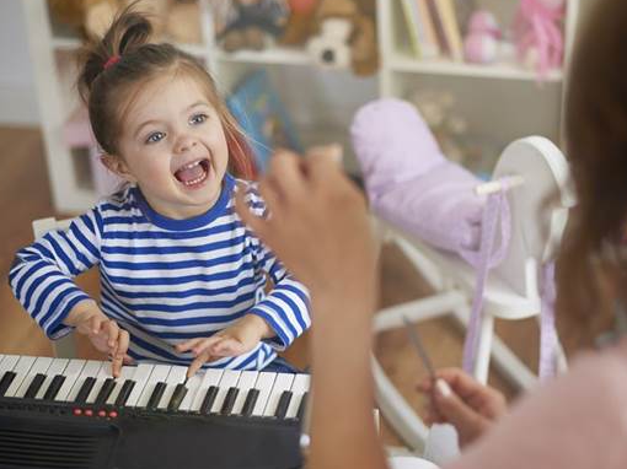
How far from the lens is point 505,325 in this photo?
8.26 ft

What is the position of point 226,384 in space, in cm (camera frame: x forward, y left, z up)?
(127, 10, -17)

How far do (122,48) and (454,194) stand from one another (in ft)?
2.46

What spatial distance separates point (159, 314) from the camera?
60.6 inches

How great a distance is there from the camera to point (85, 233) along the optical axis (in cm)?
154

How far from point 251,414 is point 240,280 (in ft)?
1.18

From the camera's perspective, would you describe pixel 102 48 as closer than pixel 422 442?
Yes

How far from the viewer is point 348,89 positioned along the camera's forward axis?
10.2 ft

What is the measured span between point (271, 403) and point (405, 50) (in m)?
1.65

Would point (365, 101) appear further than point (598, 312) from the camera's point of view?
Yes

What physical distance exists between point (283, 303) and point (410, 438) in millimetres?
792

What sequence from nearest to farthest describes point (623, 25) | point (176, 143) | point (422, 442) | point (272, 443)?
point (623, 25), point (272, 443), point (176, 143), point (422, 442)

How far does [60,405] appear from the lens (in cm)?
125

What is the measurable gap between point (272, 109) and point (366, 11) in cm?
39

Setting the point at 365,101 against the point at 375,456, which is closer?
the point at 375,456

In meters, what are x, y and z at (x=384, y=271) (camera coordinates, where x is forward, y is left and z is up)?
(2.76, -0.17, -0.09)

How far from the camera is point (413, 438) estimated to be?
2.14 metres

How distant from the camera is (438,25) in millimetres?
2619

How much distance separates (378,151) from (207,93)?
74 centimetres

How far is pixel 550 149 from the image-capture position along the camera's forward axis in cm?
169

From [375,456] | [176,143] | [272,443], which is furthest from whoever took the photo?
[176,143]

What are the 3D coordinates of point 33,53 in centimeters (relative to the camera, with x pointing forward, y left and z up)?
(292, 71, 46)

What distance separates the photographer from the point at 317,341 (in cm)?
82
